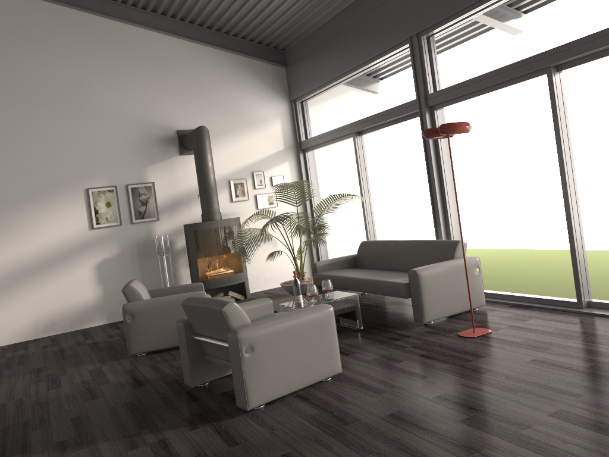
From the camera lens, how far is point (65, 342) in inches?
256

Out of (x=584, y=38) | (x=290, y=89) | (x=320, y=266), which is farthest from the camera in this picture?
(x=290, y=89)

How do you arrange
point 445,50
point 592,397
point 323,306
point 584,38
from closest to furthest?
1. point 592,397
2. point 323,306
3. point 584,38
4. point 445,50

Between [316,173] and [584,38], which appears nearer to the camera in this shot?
[584,38]

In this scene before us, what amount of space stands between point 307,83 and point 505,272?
4.12 meters

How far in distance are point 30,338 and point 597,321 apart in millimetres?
6642

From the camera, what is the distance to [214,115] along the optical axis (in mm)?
8346

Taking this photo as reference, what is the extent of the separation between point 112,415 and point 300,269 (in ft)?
14.0

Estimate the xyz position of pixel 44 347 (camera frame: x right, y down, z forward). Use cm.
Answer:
(-312, 168, 634)

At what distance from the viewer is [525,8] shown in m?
6.84

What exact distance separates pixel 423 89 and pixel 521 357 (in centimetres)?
340

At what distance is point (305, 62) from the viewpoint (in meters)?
8.35

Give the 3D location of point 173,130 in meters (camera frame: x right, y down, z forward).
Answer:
(-2.00, -1.18, 8.03)

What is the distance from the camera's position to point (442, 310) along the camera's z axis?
16.5ft

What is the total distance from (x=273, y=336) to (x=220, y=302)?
42cm

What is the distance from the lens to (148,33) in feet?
26.0

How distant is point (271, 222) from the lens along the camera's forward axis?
705 centimetres

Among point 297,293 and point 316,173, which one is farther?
point 316,173

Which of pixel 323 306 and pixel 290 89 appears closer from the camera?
pixel 323 306

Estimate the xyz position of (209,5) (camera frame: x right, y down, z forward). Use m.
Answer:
(-1.36, -2.90, 7.52)

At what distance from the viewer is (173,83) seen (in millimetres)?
8070

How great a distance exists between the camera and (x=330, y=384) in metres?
3.73

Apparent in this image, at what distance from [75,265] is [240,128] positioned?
10.6ft
